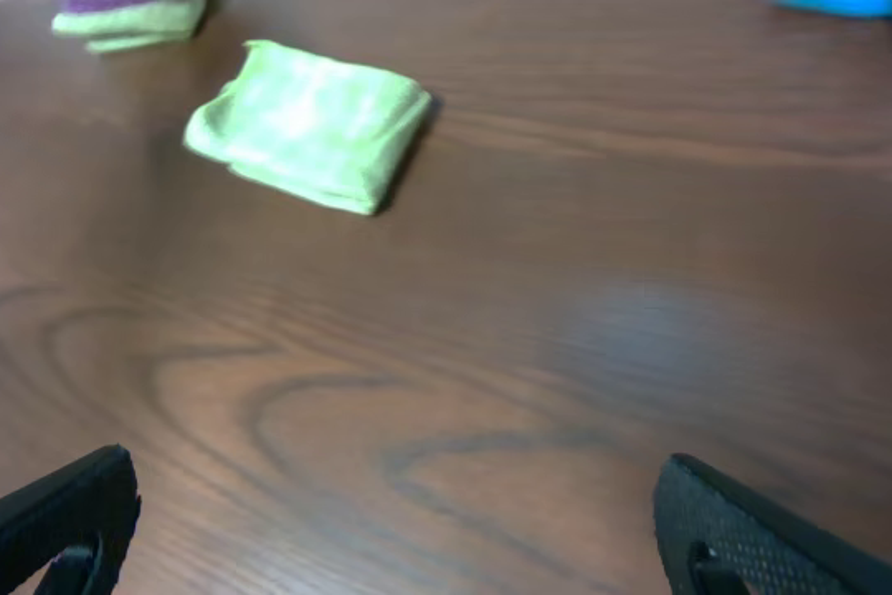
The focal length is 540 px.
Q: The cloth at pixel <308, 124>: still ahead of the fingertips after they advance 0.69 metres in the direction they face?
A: no
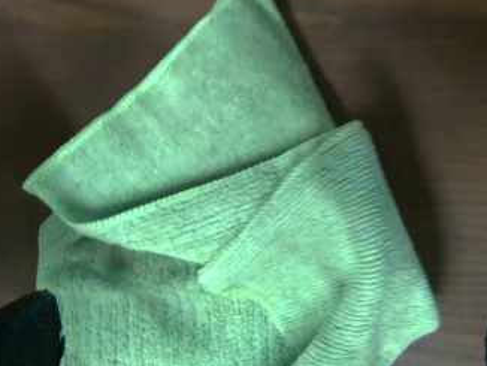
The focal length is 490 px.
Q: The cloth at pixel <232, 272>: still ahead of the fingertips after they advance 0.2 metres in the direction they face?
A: no
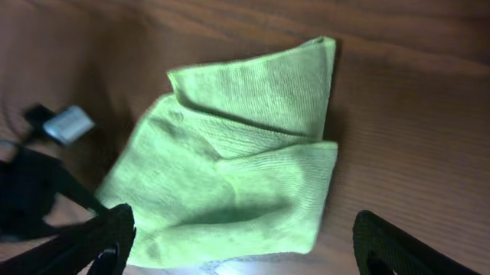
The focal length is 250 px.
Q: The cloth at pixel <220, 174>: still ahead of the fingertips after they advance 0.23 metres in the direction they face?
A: no
